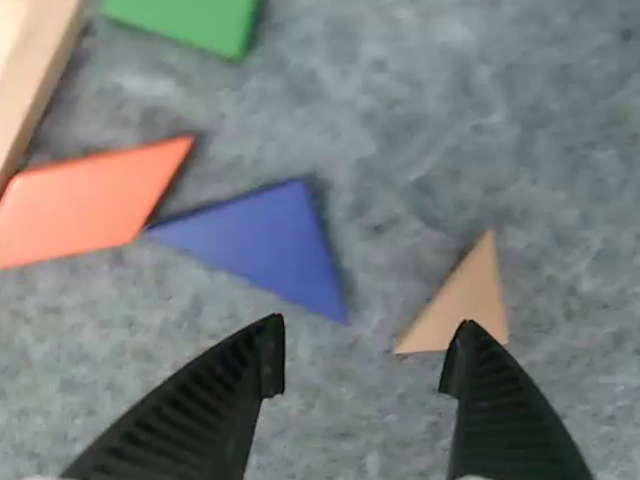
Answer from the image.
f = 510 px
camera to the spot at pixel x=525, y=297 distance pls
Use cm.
16.9 cm.
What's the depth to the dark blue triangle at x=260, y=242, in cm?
15.2 cm.
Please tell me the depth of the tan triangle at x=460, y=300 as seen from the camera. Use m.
0.159 m.
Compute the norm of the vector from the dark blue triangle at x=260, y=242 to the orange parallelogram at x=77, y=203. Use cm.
5.2 cm.
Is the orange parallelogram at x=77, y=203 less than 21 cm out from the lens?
Yep.
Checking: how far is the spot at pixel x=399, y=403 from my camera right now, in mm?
179 mm.
